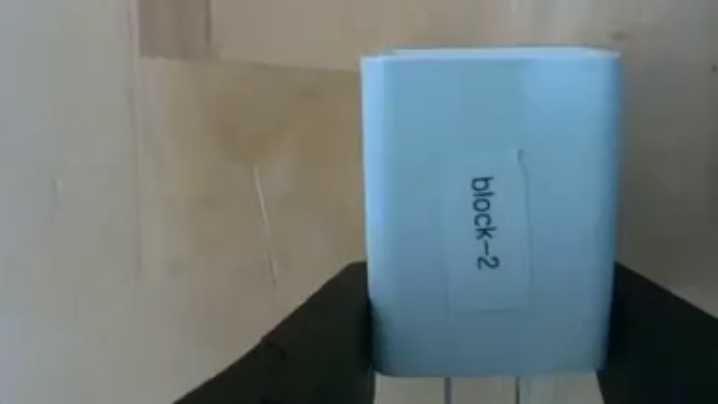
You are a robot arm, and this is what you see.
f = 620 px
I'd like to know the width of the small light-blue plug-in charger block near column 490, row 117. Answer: 34 mm
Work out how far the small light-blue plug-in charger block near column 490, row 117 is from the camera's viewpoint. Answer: 81 mm
